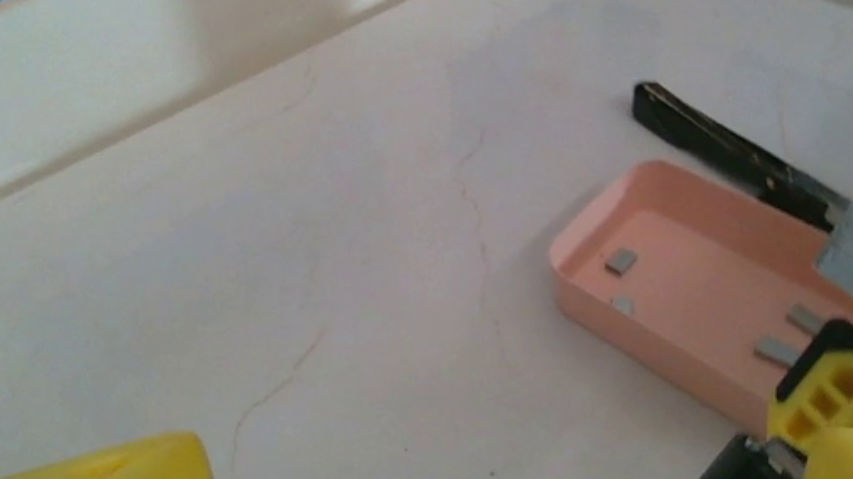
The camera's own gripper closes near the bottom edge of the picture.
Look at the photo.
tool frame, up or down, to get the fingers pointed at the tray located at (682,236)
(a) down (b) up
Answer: a
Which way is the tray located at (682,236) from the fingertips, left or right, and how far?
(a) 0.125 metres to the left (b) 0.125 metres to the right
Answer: b
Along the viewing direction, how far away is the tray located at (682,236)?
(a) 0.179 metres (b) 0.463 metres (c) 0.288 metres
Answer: b
